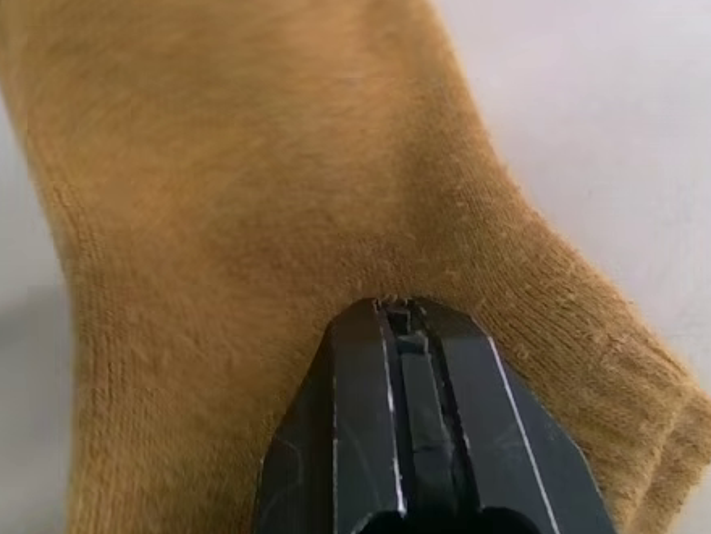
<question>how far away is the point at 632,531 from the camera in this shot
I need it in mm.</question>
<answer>I'd estimate 87 millimeters.</answer>
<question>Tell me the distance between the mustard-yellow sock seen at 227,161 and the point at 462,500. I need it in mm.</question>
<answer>~61 millimeters</answer>
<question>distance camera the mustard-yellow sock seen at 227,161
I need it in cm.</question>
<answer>It's 9.7 centimeters away.</answer>
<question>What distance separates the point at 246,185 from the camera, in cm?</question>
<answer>Maybe 9.7 centimeters.</answer>
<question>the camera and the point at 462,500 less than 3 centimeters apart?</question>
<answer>no</answer>
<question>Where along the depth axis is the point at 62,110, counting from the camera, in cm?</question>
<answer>About 9.2 centimeters from the camera.</answer>
